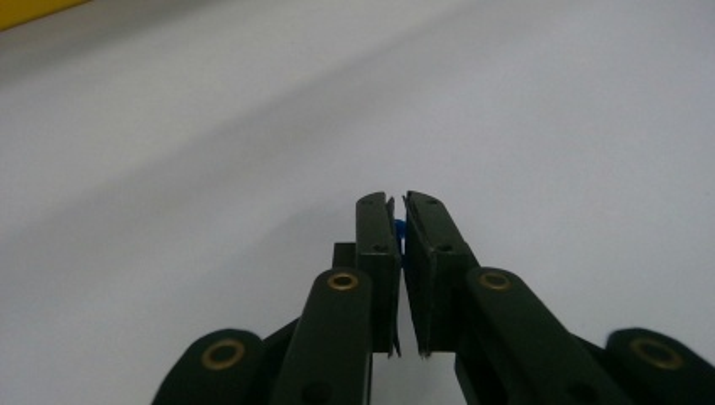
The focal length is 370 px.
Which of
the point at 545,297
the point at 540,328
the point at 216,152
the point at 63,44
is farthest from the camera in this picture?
the point at 63,44

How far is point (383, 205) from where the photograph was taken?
101 mm

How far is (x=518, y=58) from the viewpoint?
0.172 meters

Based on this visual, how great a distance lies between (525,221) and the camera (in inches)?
5.26

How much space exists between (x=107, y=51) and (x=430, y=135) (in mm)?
158

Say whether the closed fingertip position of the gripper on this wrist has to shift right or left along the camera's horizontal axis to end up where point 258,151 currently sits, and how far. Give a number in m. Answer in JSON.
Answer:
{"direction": "left", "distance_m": 0.050}

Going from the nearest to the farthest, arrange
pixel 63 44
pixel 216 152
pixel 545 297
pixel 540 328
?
pixel 540 328 → pixel 545 297 → pixel 216 152 → pixel 63 44

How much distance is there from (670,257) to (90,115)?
0.233 m

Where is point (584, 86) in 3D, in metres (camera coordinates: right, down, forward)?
(0.102, -0.052, 0.164)

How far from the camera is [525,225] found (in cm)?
13.3

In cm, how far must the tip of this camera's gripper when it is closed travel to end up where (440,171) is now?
4.2

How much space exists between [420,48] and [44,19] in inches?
7.43

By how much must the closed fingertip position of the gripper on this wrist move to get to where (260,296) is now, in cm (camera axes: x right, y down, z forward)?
(-4.2, 2.4, 0.8)

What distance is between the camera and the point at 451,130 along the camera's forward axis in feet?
0.500

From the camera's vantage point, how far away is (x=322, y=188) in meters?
0.140

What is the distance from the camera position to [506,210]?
136mm

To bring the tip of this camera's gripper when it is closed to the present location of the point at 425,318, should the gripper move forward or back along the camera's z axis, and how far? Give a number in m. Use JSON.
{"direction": "back", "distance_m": 0.033}

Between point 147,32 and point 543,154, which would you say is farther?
point 147,32

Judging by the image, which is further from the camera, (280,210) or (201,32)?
(201,32)

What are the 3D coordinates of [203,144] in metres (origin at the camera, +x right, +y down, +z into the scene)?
(-0.063, -0.024, 0.149)

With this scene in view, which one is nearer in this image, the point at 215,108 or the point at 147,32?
the point at 215,108

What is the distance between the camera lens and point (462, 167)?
5.67 inches

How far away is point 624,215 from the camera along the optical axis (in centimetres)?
13.5

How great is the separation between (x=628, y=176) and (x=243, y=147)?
0.153m

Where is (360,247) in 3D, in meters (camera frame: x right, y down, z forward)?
(0.000, 0.010, 0.082)

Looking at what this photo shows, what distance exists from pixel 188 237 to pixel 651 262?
0.164m

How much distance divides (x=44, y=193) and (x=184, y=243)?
6.2 centimetres
